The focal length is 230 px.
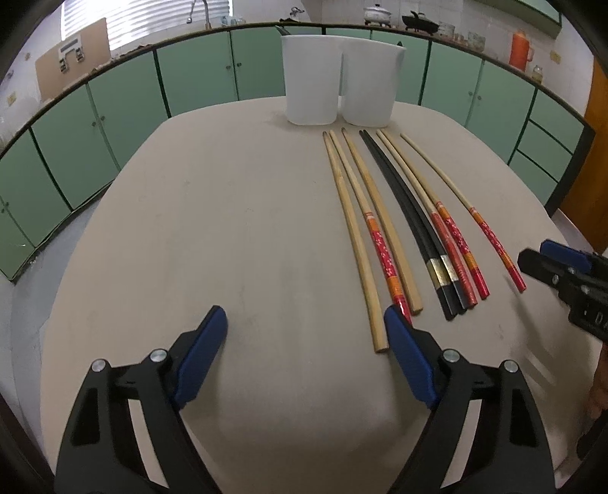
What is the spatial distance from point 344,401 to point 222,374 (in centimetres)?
6.0

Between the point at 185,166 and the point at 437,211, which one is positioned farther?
the point at 185,166

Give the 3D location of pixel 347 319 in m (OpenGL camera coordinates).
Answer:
(0.022, -0.036, -0.117)

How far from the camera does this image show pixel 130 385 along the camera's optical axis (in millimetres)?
52

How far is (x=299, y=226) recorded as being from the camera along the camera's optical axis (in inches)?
6.22

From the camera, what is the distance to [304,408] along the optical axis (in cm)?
8.9

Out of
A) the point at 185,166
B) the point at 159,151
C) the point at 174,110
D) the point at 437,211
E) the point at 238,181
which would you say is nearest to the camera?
the point at 437,211

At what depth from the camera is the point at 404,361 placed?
0.281 feet

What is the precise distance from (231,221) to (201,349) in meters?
0.10

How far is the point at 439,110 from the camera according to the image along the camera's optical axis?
1165mm

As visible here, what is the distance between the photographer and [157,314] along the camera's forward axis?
0.12 m

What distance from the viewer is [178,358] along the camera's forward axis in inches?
2.79

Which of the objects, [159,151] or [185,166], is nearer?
[185,166]

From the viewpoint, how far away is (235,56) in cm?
108.1

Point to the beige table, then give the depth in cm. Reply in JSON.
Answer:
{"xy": [227, 227], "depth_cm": 15.8}

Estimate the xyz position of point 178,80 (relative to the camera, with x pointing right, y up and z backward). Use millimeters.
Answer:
(-759, 1017, -971)

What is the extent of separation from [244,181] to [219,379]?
0.511 feet

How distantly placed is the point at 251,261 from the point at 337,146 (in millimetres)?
159
